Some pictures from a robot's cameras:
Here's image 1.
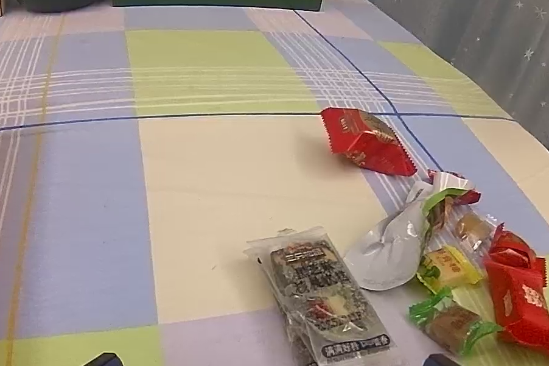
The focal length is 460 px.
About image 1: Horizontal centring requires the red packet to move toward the left.
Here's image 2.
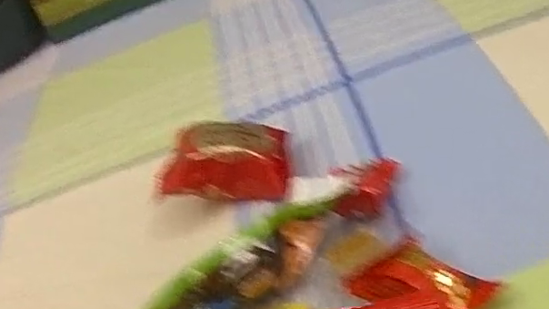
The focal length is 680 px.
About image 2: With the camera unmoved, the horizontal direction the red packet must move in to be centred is left.
